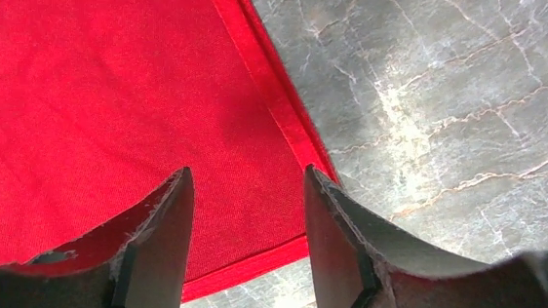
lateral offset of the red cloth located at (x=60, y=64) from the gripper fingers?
Left: 3.1 inches.
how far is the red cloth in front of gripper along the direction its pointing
2.0 inches.
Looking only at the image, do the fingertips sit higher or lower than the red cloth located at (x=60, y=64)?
Lower.
